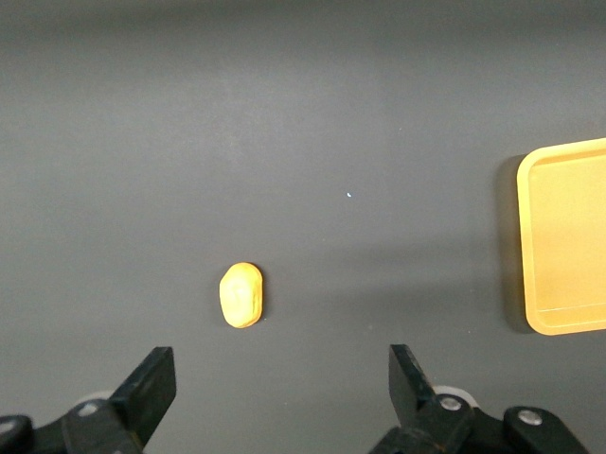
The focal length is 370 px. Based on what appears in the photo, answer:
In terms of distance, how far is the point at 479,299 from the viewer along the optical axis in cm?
54.2

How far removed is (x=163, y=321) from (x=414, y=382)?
20.87 inches

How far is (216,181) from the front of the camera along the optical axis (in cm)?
53.1

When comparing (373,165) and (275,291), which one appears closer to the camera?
(373,165)

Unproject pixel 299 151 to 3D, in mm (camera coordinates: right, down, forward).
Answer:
(-9, -112, 519)

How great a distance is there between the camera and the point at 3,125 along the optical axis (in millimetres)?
532

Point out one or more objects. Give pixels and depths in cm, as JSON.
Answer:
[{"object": "potato", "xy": [240, 295], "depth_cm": 50.0}]

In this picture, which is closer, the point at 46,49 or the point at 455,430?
the point at 455,430

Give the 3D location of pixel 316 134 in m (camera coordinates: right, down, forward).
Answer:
(0.015, -0.135, 0.514)

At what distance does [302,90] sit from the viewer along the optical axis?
50.5 centimetres

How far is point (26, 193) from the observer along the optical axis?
0.55m

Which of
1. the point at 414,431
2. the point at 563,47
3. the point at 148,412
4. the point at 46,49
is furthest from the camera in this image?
the point at 46,49

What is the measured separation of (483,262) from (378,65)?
1.039 ft

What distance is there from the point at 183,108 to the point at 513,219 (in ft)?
1.63

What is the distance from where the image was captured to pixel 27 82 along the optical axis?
520mm

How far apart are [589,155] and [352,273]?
1.178 feet

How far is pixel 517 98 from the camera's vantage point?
493mm

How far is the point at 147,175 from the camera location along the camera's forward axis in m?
0.53
